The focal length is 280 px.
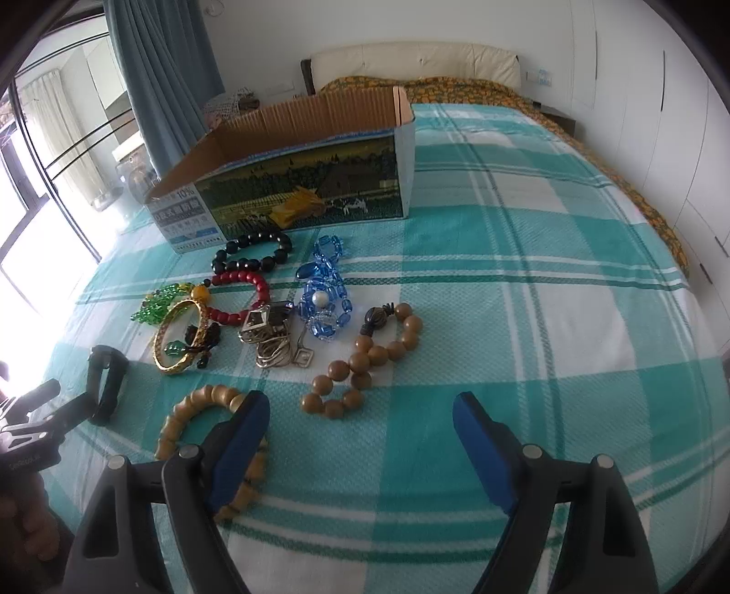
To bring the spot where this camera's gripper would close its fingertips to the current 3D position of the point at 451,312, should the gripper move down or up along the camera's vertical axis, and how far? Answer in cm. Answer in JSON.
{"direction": "up", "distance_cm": 3.9}

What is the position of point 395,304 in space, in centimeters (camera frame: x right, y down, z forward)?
(2.4, -0.8, 18.6)

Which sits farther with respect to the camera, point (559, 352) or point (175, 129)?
point (175, 129)

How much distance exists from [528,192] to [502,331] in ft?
0.630

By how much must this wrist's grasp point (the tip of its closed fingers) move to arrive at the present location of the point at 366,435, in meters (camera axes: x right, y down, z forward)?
(0.002, 0.026, 0.009)

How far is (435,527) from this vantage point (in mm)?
103

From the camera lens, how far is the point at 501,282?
0.594 feet

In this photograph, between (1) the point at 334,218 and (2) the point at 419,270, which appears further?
(1) the point at 334,218

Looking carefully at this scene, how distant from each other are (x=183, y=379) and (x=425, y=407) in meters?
0.172

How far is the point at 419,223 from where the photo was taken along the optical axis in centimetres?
23.2

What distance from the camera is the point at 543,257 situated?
18.8cm

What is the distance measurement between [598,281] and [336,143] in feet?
0.768

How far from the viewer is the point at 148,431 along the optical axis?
6.04 inches

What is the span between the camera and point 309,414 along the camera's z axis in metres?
0.150

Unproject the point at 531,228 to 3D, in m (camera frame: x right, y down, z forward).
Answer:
(0.154, -0.079, 0.210)

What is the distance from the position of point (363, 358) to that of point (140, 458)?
186 millimetres

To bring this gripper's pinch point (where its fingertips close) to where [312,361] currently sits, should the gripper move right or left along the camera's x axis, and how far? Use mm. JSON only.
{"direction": "left", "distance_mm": 30}

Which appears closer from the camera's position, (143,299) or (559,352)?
(559,352)

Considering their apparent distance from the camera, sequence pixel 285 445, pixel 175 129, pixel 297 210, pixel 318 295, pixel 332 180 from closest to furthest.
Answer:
pixel 285 445
pixel 318 295
pixel 332 180
pixel 297 210
pixel 175 129

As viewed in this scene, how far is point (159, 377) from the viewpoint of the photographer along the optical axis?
18.2 centimetres

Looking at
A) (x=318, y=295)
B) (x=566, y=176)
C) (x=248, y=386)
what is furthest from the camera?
(x=566, y=176)

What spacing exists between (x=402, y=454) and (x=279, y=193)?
0.220m

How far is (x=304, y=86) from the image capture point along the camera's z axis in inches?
69.76

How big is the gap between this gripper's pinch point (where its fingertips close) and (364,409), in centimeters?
2.3

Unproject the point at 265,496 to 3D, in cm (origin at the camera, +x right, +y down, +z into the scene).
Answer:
(-5.1, 9.8, 12.3)

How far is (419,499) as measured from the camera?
11.3cm
